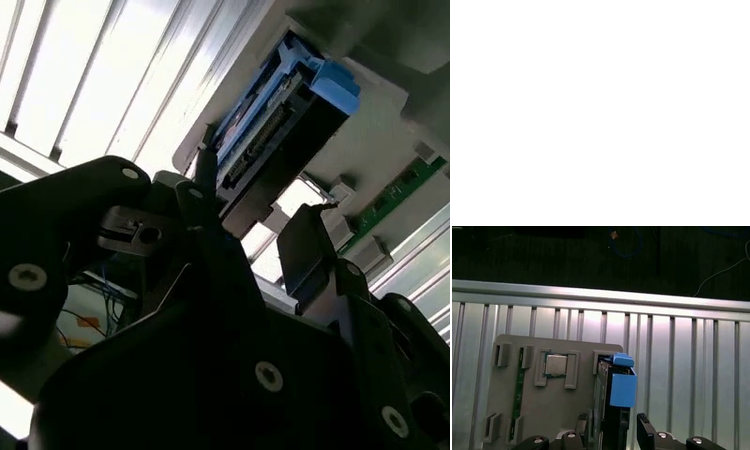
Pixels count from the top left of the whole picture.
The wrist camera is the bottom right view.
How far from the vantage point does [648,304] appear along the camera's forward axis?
322 mm

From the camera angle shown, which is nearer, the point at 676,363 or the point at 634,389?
the point at 634,389

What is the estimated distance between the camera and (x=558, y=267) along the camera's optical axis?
1095 millimetres

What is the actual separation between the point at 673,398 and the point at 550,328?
0.776ft

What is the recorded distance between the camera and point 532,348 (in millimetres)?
290

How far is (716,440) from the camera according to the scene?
30.5 cm

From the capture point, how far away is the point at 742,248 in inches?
46.85

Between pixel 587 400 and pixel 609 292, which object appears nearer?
pixel 587 400

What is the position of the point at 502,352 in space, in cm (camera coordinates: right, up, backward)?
(-14.6, -1.9, -27.1)

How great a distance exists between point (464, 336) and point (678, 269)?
1.181 metres

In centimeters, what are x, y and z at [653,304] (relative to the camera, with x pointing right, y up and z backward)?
(9.2, 6.2, -32.1)

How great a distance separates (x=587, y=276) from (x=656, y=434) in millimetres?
1081

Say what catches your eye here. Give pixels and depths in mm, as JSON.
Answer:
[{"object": "disk", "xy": [622, 387], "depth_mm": 150}]

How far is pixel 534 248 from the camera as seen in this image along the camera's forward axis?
109.9 cm

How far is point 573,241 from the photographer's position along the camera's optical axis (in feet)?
3.667

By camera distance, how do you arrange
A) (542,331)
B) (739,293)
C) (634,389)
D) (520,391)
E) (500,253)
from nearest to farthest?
(634,389) < (520,391) < (542,331) < (500,253) < (739,293)

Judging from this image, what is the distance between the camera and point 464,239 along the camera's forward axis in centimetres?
107.9

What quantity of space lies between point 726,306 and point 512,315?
37.0 cm
